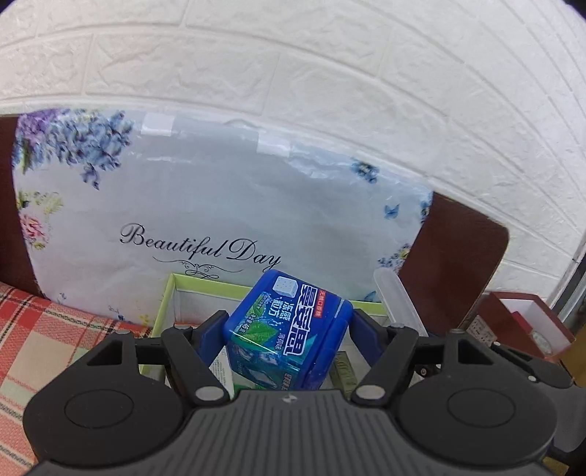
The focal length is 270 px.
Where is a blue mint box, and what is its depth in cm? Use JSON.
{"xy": [284, 336], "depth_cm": 12.3}
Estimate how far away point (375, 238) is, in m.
0.292
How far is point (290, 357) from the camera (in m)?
0.115
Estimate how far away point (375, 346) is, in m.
0.108
